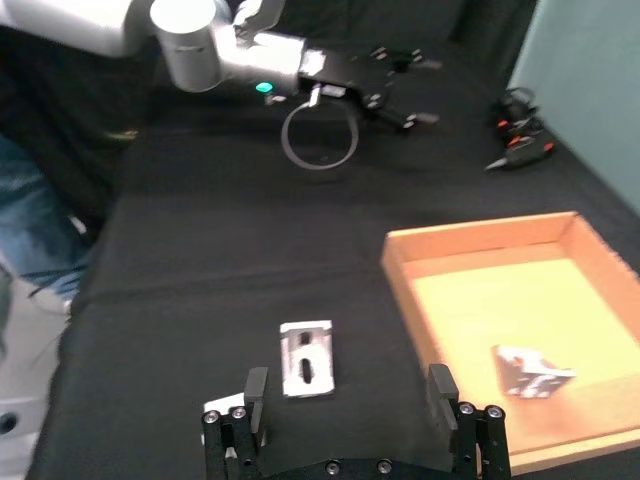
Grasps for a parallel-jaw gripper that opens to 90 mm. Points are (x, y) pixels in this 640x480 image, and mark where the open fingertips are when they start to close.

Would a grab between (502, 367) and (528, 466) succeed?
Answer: No

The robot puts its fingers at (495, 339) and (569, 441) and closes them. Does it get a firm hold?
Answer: No

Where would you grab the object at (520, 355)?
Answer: [[522, 338], [542, 423]]

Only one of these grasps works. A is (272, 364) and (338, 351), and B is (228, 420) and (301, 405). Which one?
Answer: A

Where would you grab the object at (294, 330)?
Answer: [[260, 362], [348, 351]]

